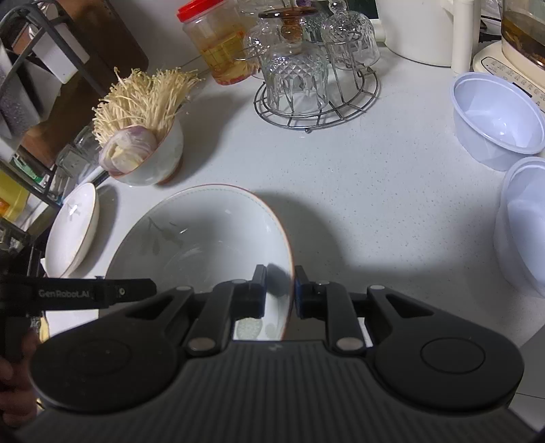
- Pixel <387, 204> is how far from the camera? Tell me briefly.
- Its depth is about 203 mm.
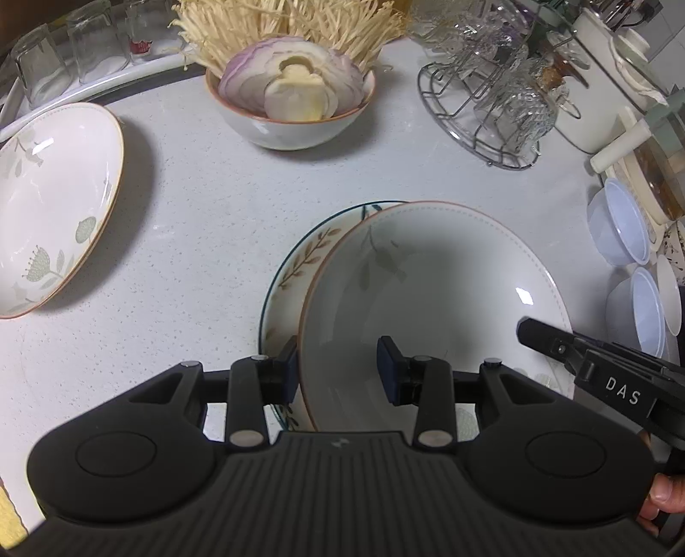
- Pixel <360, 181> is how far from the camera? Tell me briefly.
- Its depth is about 243 mm.
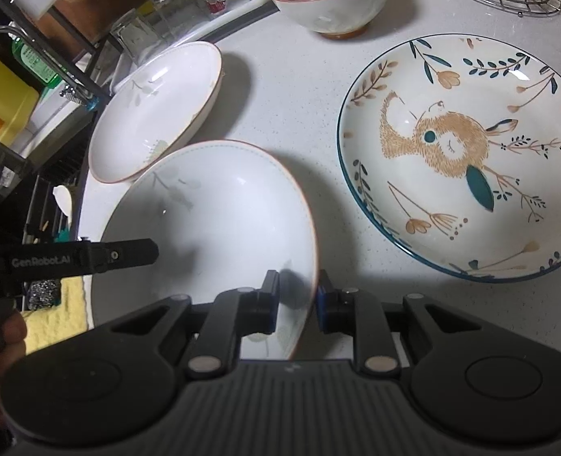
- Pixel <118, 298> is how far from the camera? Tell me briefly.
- Its depth is about 181 mm.
